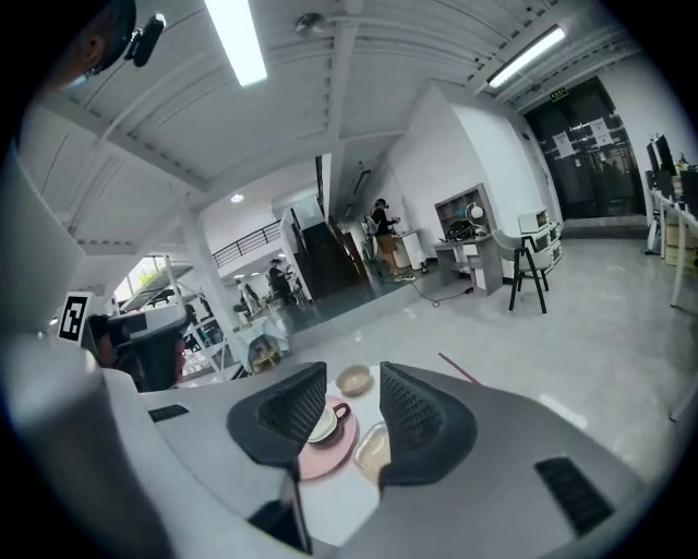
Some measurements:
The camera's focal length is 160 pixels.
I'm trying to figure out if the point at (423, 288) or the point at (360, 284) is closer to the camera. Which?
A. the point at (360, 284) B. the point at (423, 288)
B

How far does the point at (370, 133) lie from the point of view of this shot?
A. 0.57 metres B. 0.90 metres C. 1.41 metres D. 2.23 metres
D

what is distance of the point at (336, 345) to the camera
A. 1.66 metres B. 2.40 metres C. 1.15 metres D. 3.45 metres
B

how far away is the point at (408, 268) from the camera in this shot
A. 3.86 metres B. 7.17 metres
A

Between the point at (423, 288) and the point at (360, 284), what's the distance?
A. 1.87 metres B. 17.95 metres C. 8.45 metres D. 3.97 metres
A

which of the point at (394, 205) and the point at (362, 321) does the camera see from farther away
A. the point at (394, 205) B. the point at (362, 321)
A

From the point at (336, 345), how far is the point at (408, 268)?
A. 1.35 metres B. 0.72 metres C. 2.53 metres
C

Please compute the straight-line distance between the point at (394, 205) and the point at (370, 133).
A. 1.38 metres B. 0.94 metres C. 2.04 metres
C

